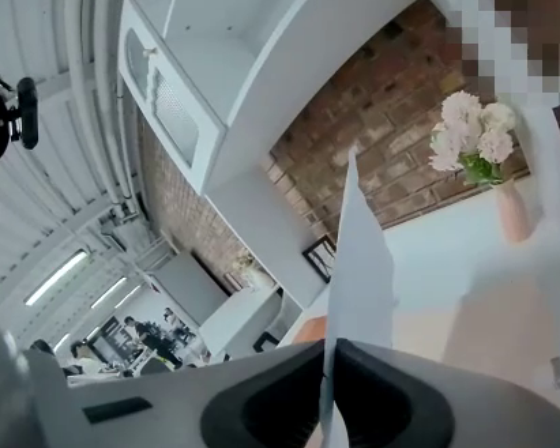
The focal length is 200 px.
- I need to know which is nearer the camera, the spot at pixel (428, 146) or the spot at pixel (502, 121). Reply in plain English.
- The spot at pixel (502, 121) is closer to the camera.
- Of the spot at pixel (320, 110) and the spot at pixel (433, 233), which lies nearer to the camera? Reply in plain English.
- That's the spot at pixel (433, 233).
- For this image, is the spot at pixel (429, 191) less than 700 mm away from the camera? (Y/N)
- Y
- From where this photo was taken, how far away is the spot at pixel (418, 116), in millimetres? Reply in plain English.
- That's 402 mm.
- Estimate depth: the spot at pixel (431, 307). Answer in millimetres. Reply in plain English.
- Somewhere near 296 mm.
